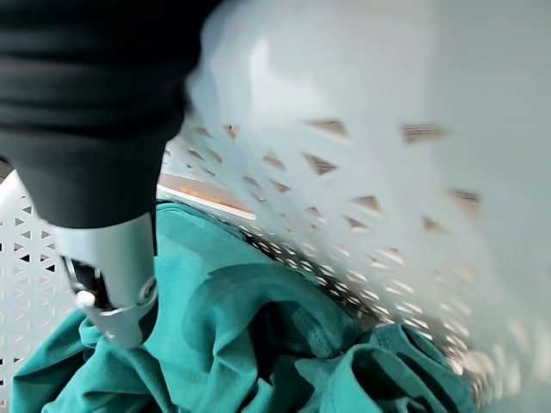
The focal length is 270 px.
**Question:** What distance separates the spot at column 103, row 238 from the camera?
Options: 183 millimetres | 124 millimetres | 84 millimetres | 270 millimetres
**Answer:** 84 millimetres

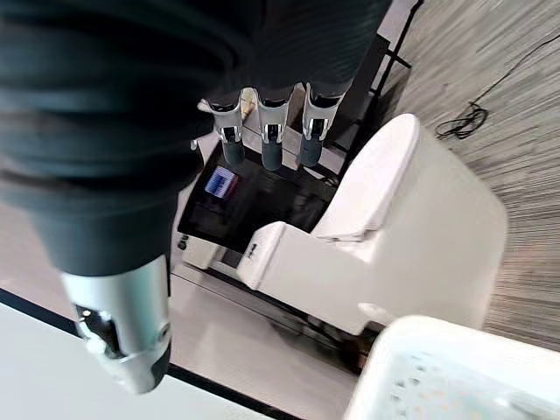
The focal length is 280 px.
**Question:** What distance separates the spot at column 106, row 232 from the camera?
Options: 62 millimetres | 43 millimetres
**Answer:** 62 millimetres

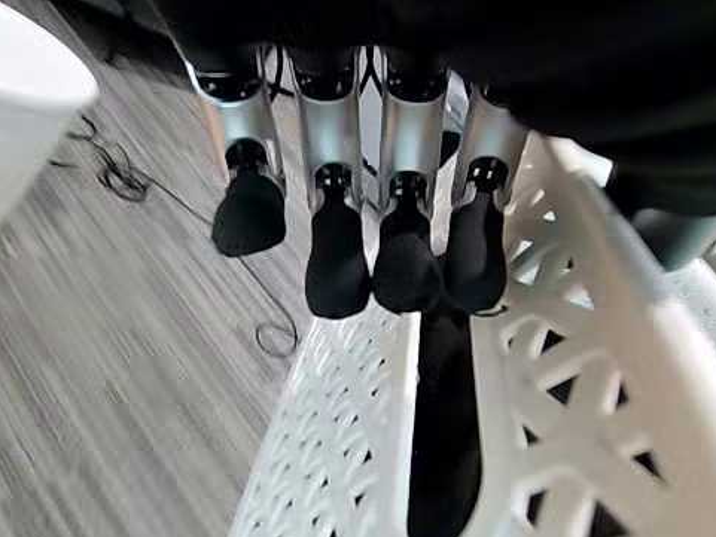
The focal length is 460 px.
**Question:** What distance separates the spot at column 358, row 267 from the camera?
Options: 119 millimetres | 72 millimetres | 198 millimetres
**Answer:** 119 millimetres

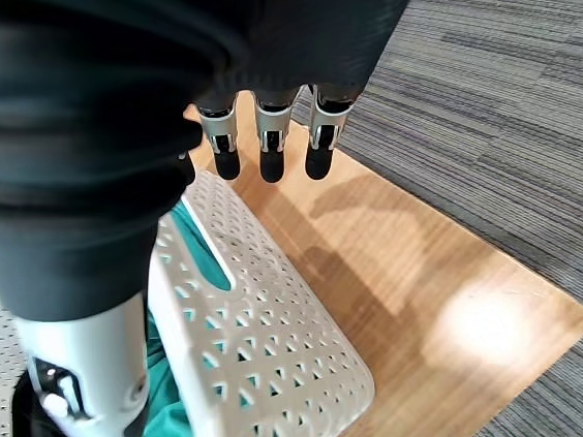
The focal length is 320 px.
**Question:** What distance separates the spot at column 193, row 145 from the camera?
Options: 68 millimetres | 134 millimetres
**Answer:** 68 millimetres

